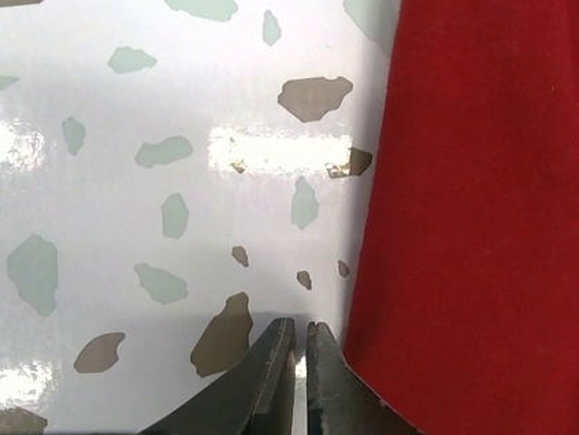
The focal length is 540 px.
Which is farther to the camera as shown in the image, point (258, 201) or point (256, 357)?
point (258, 201)

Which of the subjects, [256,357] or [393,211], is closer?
[256,357]

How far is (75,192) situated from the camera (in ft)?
0.45

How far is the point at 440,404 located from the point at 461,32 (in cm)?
10.9

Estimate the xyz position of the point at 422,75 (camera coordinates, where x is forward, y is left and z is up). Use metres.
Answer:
(0.149, -0.037, 0.040)

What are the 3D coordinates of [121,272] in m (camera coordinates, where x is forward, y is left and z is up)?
(0.140, 0.043, -0.014)

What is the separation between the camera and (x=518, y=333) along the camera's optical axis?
15.7 centimetres

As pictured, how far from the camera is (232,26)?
0.14 metres

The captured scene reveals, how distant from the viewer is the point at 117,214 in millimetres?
138

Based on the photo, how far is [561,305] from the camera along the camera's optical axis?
6.28 inches

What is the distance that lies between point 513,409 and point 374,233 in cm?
7.3

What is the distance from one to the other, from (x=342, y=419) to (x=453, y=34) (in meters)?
0.11

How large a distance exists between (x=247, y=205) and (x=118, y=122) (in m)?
0.04

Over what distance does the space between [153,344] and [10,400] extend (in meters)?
0.04

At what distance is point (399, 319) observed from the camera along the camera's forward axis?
0.496 feet

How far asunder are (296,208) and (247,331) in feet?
0.12

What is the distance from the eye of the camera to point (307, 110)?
0.15 m

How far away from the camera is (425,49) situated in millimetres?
148

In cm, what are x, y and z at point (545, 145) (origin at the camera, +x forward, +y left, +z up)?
(15.4, -7.6, 2.2)

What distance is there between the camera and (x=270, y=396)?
0.298ft
